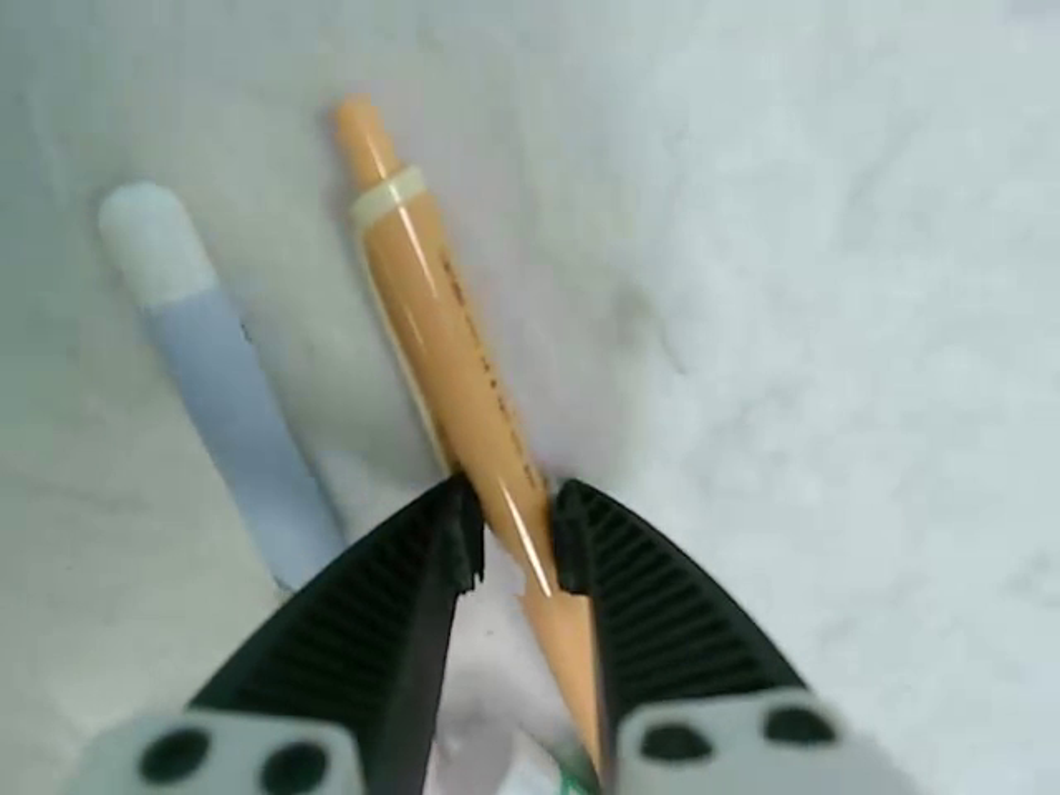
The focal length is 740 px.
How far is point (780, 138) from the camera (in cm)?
10.7
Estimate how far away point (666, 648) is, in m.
0.091
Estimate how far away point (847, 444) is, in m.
0.128
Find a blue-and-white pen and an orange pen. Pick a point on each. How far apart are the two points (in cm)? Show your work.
Blue-and-white pen: at (232, 398), depth ≈ 12.0 cm
Orange pen: at (434, 315), depth ≈ 11.5 cm
Difference across the image ≈ 3.5 cm
Depth difference = 12.0 − 11.5 = 0.5 cm
Straight-line distance = √(difference across the image² + depth difference²) = √(3.5² + 0.5²) = 3.5 cm
